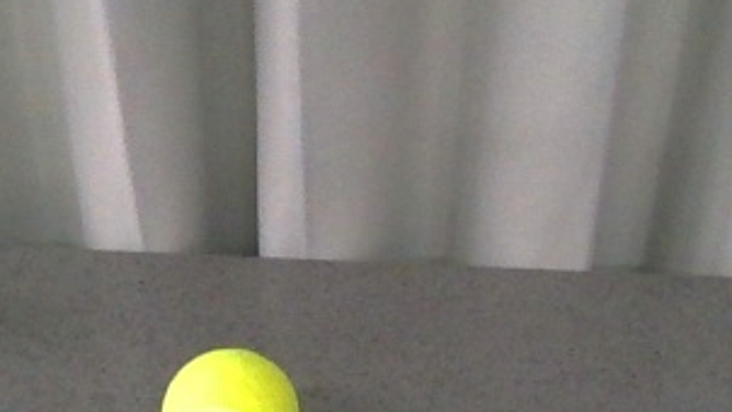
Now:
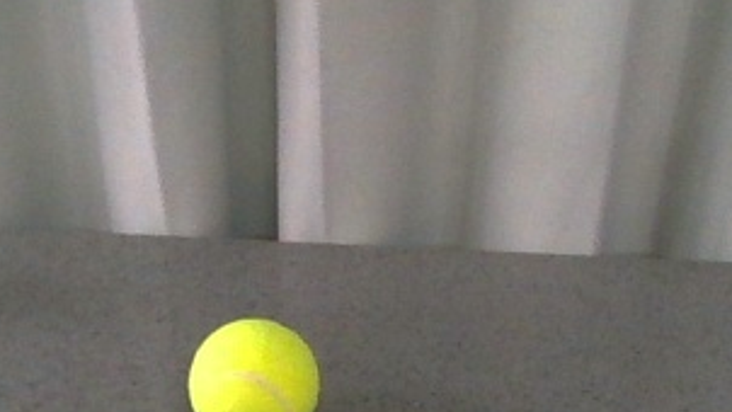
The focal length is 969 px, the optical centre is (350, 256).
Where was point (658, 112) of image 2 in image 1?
[652, 122]
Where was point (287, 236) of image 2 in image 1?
[267, 251]
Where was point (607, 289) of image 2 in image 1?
[599, 306]
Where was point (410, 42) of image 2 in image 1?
[395, 50]
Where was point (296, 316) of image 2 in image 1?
[277, 338]
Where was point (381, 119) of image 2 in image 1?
[365, 130]
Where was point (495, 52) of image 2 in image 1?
[483, 60]
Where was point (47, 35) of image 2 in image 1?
[15, 42]
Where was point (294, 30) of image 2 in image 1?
[273, 38]
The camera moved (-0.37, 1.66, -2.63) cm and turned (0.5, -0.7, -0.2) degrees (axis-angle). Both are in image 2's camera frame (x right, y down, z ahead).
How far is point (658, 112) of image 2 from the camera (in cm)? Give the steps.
Same point in image 1: (652, 122)
Lens distortion: small
Corrected for the turn = (652, 122) rotated by (-0.5, 0.7, 0.2) degrees = (665, 131)
Shift in y = 131 - 112 = 19 px
Pixels from centre = 131 - 256 = -125 px
Depth = (focal length · move down - pixels from centre · move ahead) / shift = (969 · 1.66 - (-125) · (-2.63)) / 19 = (1608.54 - 328.75) / 19 = 1279.79 / 19 = 67.4 cm
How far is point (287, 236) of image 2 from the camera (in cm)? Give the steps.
Same point in image 1: (267, 251)
Lens distortion: small
Corrected for the turn = (267, 251) rotated by (-0.5, 0.7, 0.2) degrees = (279, 259)
Shift in y = 259 - 236 = 23 px
Pixels from centre = 259 - 256 = 3 px
Depth = (focal length · move down - pixels from centre · move ahead) / shift = (969 · 1.66 - 3 · (-2.63)) / 23 = (1608.54 - (-7.89)) / 23 = 1616.43 / 23 = 70.3 cm
